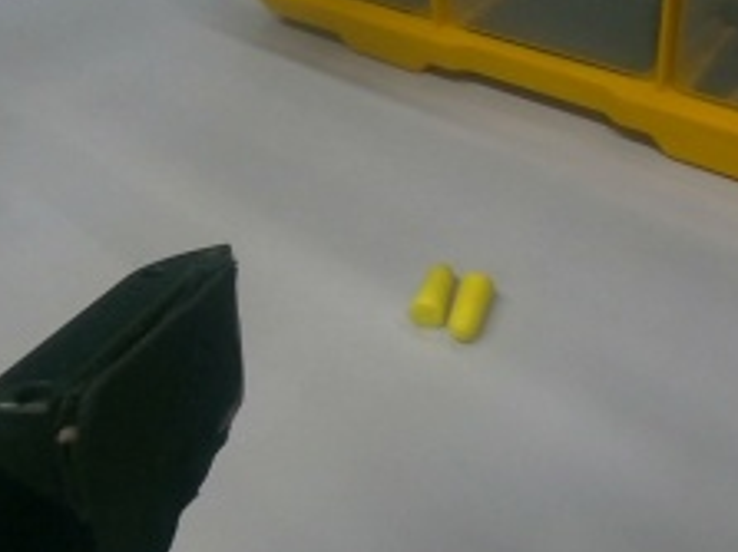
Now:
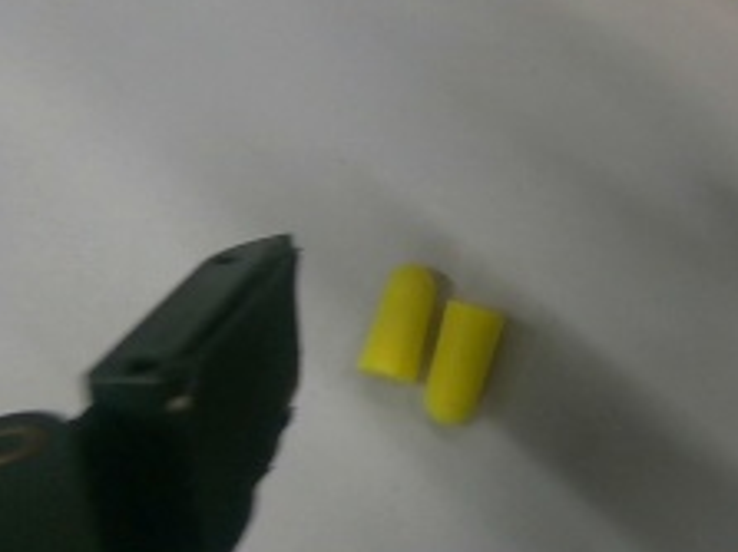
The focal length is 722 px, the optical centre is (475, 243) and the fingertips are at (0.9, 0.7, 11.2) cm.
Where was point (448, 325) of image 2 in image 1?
[463, 283]
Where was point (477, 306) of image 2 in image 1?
[479, 270]
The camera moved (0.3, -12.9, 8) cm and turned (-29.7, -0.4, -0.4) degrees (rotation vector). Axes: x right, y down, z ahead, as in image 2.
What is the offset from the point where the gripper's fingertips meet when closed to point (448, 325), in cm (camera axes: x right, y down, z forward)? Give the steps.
In image 1: (463, 283)
Lens distortion: small
Corrected for the turn = (463, 283) rotated by (29.7, 0.4, 0.4) degrees = (468, -117)
Shift in y = -117 - 325 = -442 px
Pixels from centre = -117 - 243 = -360 px
Depth = (focal length · move down - pixels from centre · move ahead) / shift = (722 · (-12.9) - (-360) · 8) / (-442) = (-9313.8 - (-2880)) / (-442) = -6433.8 / (-442) = 14.6 cm
Right of the camera = (x - centre x) · depth / focal length = (448 - 475) · 14.6 / 722 = -0.5 cm
Down from the camera = (y - centre y) · depth / focal length = (325 - 243) · 14.6 / 722 = 1.7 cm
Offset = (right, down, depth) - fingertips = (-0.5, 1.7, 14.6) - (0.9, 0.7, 11.2) = (-1.4, 1.0, 3.4) cm
Between the fingers? no
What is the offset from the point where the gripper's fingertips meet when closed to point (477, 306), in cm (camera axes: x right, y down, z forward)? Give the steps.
In image 1: (479, 270)
Lens distortion: small
Corrected for the turn = (479, 270) rotated by (29.7, 0.4, 0.4) degrees = (486, -134)
Shift in y = -134 - 306 = -440 px
Pixels from centre = -134 - 243 = -377 px
Depth = (focal length · move down - pixels from centre · move ahead) / shift = (722 · (-12.9) - (-377) · 8) / (-440) = (-9313.8 - (-3016)) / (-440) = -6297.8 / (-440) = 14.3 cm
Right of the camera = (x - centre x) · depth / focal length = (477 - 475) · 14.3 / 722 = 0.0 cm
Down from the camera = (y - centre y) · depth / focal length = (306 - 243) · 14.3 / 722 = 1.2 cm
Offset = (right, down, depth) - fingertips = (0.0, 1.2, 14.3) - (0.9, 0.7, 11.2) = (-0.9, 0.5, 3.1) cm
Between the fingers? no
